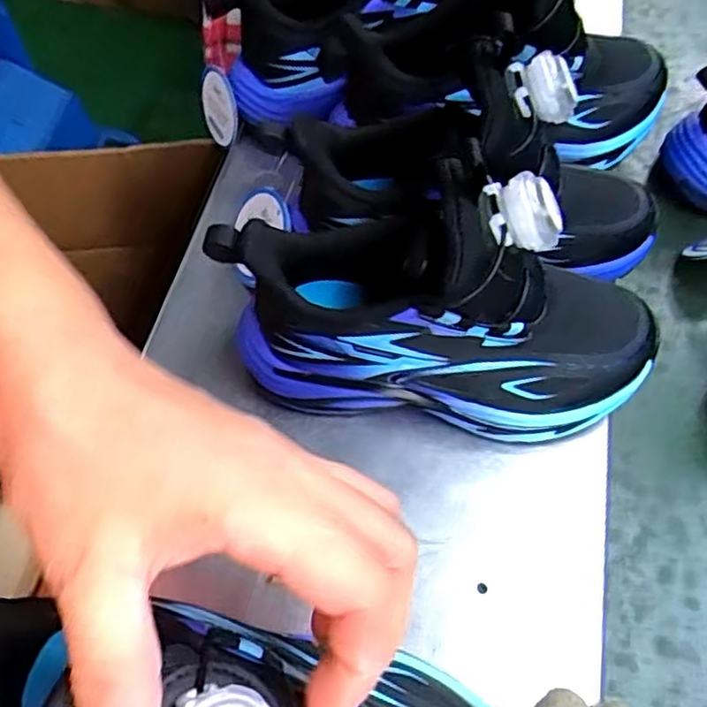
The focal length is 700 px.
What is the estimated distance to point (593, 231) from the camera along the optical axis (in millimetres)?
354

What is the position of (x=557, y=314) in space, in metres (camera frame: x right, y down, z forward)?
(0.091, -0.018, 0.314)

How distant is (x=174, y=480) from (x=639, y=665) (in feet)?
0.79

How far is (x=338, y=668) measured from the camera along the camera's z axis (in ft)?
0.61

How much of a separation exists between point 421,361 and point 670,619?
16.3cm

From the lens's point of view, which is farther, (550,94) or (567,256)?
(567,256)

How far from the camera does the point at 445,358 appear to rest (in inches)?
12.02

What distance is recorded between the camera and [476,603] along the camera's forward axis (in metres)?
0.30

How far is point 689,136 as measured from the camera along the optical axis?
42.2 centimetres

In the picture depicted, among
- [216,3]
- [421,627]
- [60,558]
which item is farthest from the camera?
[216,3]

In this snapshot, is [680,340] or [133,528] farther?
[680,340]

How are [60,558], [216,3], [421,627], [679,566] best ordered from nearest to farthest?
[60,558] → [421,627] → [679,566] → [216,3]

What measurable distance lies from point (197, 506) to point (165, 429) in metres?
0.02

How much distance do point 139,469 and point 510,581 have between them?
0.644 ft

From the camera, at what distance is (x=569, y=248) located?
355 mm

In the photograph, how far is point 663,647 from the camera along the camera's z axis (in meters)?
0.31

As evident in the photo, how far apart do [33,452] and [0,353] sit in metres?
0.03

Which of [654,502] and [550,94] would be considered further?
[654,502]

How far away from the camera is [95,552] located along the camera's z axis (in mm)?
170

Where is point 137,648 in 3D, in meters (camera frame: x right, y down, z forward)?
(-0.052, 0.071, 0.169)

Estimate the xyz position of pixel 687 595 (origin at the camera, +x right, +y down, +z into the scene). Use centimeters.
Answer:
(15.4, 11.1, 32.2)

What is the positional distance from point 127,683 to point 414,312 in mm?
171

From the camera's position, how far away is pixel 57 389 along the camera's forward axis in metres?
0.18
